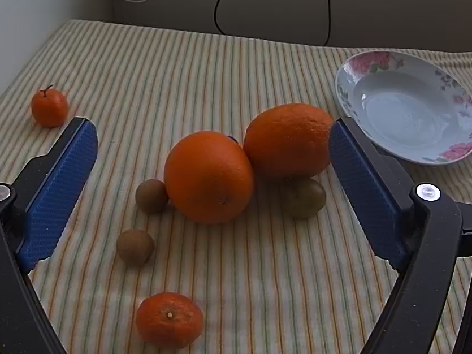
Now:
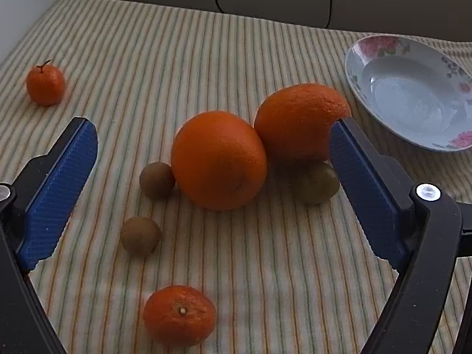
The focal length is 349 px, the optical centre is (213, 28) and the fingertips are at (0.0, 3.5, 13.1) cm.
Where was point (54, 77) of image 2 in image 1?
[57, 101]
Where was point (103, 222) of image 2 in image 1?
[101, 234]
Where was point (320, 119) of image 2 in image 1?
[303, 138]
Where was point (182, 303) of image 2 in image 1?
[169, 308]
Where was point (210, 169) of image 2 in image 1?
[199, 185]
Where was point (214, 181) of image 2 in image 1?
[203, 195]
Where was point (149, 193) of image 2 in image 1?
[144, 208]
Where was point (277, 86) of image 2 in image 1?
[269, 105]
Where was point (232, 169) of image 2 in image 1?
[219, 185]
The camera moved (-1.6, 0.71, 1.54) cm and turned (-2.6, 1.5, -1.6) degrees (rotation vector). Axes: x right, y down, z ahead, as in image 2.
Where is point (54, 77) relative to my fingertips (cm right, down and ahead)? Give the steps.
In image 1: (57, 101)
Lens distortion: too large to triangulate
Depth ≈ 28.1 cm
Right of the camera ≈ -13.9 cm
Down from the camera ≈ 4.3 cm
From the fingertips = (right, down, depth) − fingertips = (-13.9, 4.3, 28.1) − (0.0, 3.5, 13.1) = (-13.9, 0.8, 15.0) cm
Is that point where the fingertips would close? no
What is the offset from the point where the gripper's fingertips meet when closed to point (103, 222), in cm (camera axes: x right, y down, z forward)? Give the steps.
In image 1: (101, 234)
Lens distortion: too large to triangulate
Depth ≈ 20.0 cm
Right of the camera ≈ -7.4 cm
Down from the camera ≈ 13.1 cm
From the fingertips = (right, down, depth) − fingertips = (-7.4, 13.1, 20.0) − (0.0, 3.5, 13.1) = (-7.4, 9.6, 6.9) cm
Is that point where the fingertips would close? no
